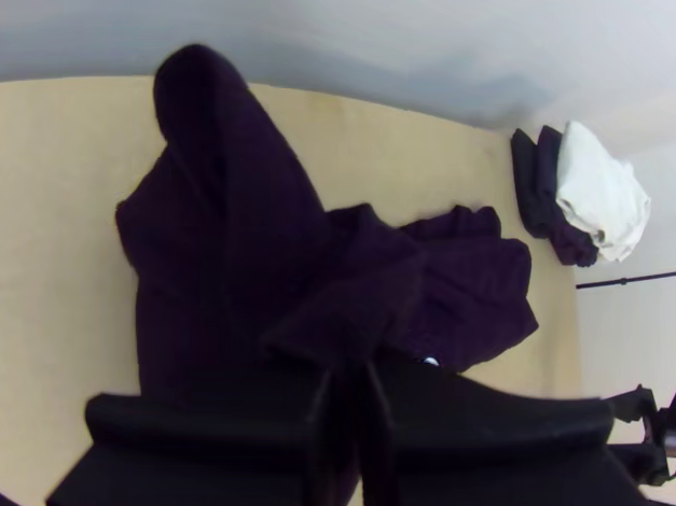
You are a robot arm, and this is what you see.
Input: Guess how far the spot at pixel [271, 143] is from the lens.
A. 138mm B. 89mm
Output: A
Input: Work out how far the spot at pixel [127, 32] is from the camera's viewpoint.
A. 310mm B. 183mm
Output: A
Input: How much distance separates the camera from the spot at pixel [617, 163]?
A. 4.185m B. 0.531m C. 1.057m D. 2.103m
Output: B
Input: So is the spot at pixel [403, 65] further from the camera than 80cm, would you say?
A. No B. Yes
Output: A
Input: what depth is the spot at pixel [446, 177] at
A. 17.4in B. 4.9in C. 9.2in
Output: A
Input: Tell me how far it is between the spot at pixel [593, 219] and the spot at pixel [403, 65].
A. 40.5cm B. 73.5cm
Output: A
